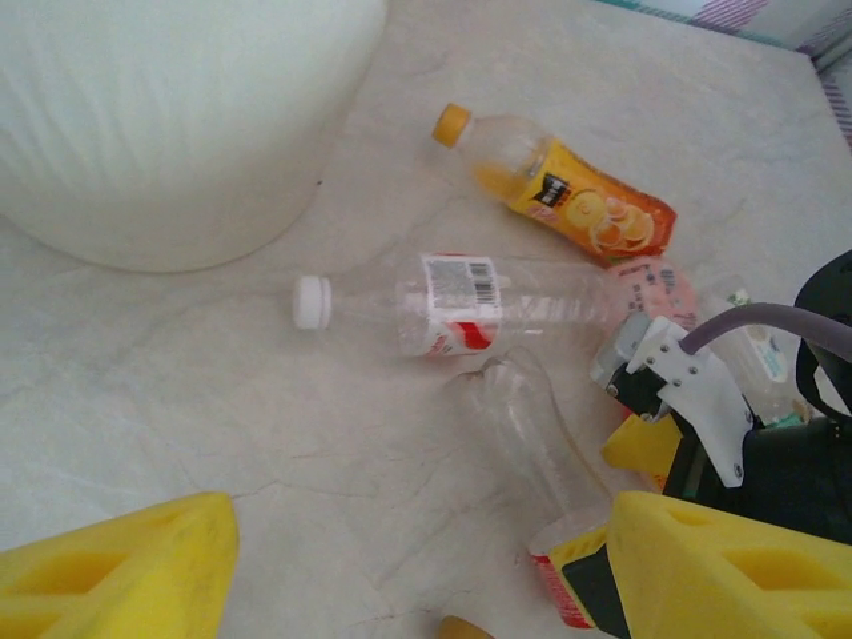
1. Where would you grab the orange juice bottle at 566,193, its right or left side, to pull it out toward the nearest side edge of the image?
Right
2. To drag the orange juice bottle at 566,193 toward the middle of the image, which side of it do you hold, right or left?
Left
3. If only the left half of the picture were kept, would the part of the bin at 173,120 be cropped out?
No
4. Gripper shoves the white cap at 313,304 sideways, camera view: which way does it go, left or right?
Left
